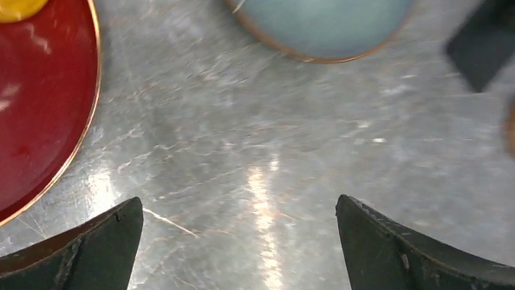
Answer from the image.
> Along the direction of approach, how far does the red tray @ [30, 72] lie ahead of the tips? (Unit: m)
0.148 metres
> If I wanted my jaws lined up with the red tray, how far would I slide sideways? (Unit: m)
0.170 metres to the left
